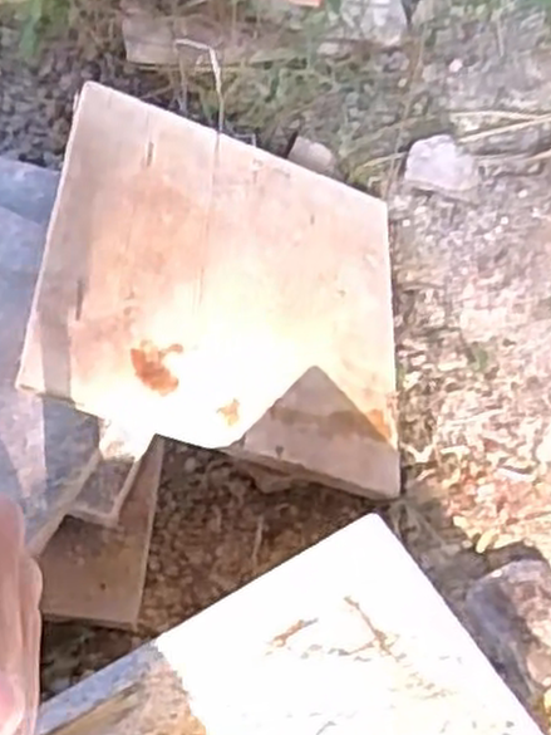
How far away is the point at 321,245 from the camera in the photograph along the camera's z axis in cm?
69.7

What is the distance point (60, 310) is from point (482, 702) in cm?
30.8

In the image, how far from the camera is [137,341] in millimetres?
581

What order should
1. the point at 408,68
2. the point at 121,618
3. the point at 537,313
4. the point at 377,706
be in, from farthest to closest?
the point at 408,68, the point at 537,313, the point at 121,618, the point at 377,706

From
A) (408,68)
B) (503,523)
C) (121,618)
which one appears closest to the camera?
(121,618)

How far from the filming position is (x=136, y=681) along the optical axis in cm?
43.6

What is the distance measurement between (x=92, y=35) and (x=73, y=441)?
410 mm

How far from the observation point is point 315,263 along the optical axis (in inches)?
26.99

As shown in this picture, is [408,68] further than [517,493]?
Yes

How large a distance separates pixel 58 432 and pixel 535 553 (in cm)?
30.4

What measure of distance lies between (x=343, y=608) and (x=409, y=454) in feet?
0.67

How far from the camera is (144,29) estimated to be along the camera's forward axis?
82.3 centimetres

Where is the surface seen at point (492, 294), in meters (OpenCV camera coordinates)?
(0.156, -0.053, 0.732)

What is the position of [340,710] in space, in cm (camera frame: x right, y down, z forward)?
(2.8, 15.2, 43.2)

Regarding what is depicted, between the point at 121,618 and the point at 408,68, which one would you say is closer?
the point at 121,618

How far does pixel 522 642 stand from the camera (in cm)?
57.8

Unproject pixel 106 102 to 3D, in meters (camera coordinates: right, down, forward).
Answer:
(-0.116, -0.180, 0.648)

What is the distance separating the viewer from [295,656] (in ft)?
1.46

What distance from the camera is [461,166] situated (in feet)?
2.56

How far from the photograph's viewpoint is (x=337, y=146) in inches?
31.00

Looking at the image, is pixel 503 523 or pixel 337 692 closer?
pixel 337 692

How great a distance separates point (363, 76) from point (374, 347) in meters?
0.28

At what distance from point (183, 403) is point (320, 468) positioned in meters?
0.10
